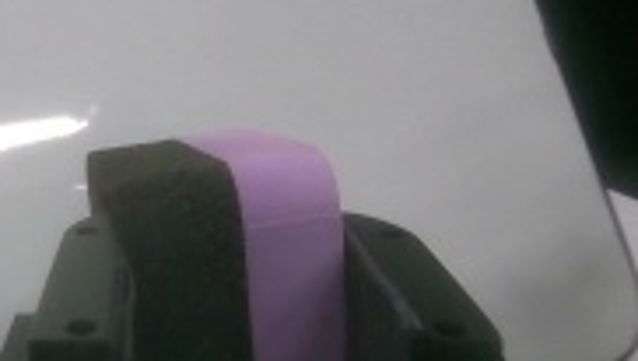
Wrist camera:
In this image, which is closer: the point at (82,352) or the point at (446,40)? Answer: the point at (82,352)
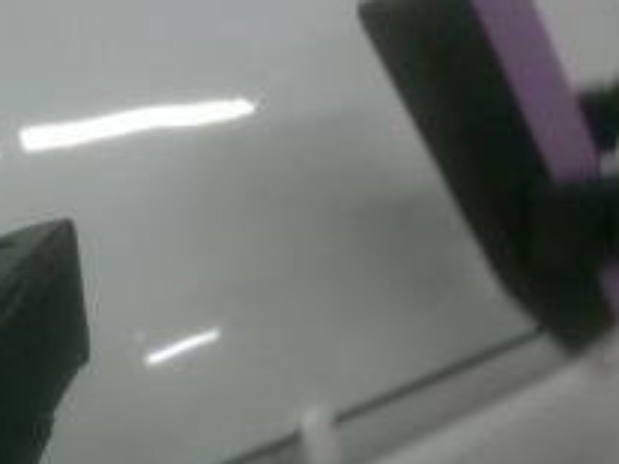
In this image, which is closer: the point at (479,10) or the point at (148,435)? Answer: the point at (479,10)
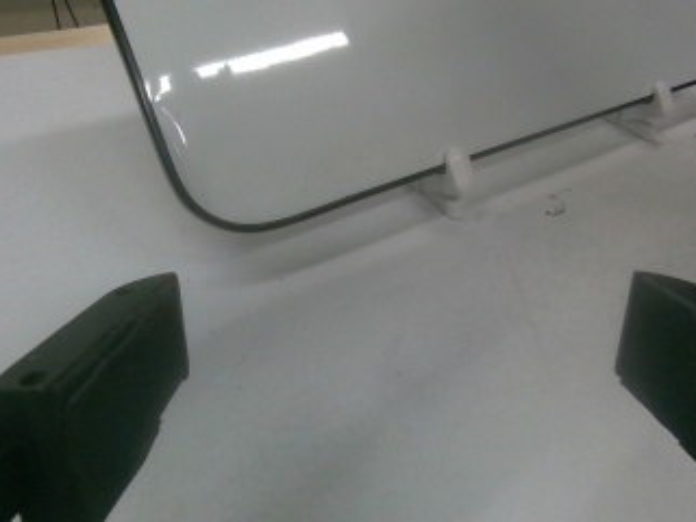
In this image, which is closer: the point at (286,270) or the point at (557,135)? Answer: the point at (286,270)
